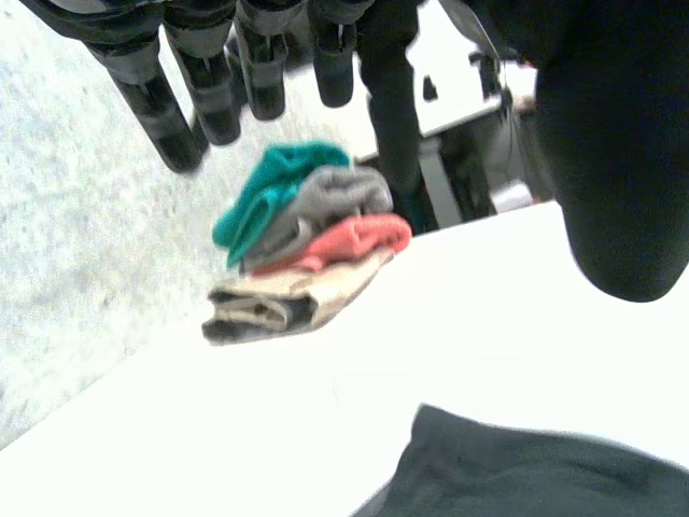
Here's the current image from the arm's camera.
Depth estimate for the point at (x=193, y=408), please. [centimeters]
44.5 cm
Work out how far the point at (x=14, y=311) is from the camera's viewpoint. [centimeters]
60.5 cm
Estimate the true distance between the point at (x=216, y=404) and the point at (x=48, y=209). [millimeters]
483 mm
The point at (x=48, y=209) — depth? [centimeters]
67.6 cm
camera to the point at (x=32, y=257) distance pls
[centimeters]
64.1 cm
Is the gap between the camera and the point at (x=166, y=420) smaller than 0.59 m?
yes
